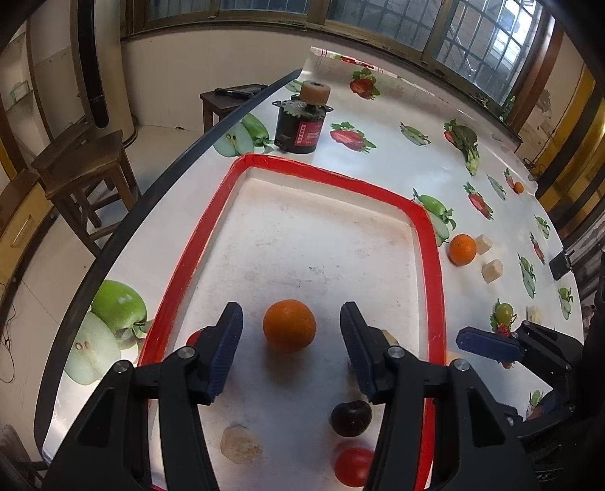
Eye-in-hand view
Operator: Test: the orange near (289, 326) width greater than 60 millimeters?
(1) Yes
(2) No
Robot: 2
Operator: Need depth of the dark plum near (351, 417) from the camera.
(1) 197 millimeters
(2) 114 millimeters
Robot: 2
